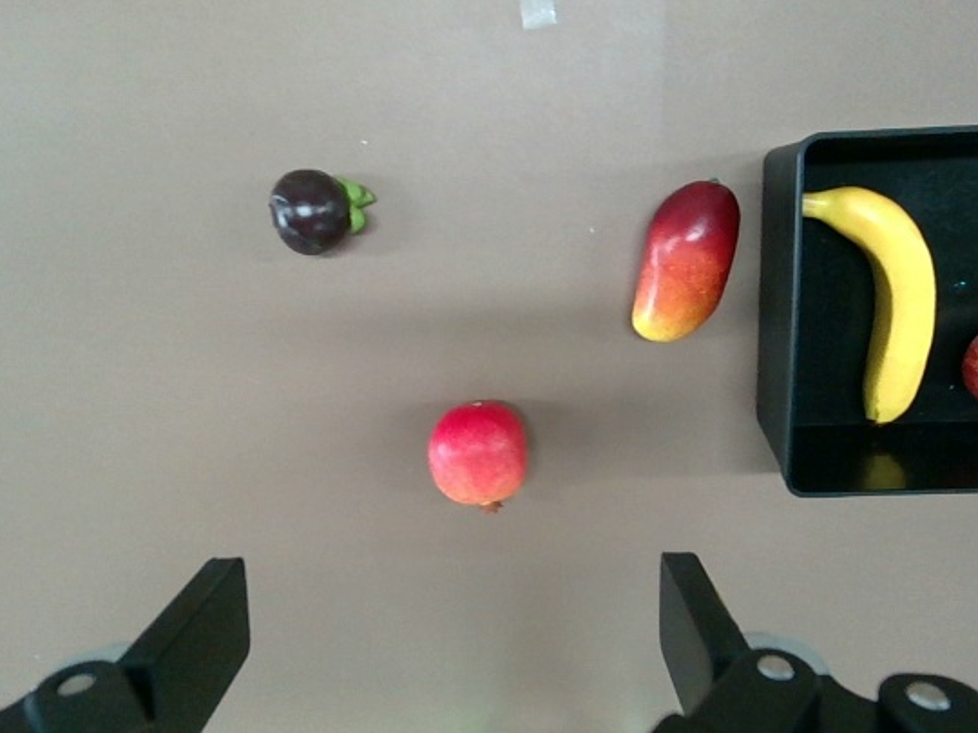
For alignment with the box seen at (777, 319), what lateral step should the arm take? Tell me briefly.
About 0.202m to the right.
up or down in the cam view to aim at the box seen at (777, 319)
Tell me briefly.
Up from the camera's view.
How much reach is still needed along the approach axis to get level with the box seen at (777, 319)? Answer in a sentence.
I'd say 0.327m.
